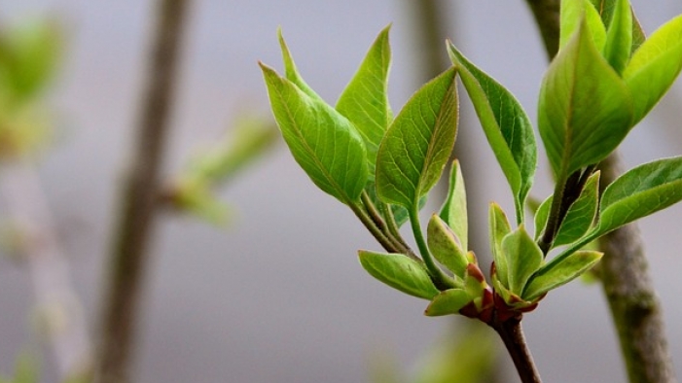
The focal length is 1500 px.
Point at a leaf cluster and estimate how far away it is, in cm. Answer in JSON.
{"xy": [566, 128], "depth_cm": 20.4}
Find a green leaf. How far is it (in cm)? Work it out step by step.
Position in the image: (501, 125)
Edges: (454, 46), (521, 220)
Span in pixels = √((521 − 454)² + (220 − 46)²) = 186 px
Real span ≈ 2.7 cm
Depth = focal length × real span / span in pixels = 1500 × 2.7 / 186 = 21.8 cm
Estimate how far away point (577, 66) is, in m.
0.199
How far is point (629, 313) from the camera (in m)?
0.260
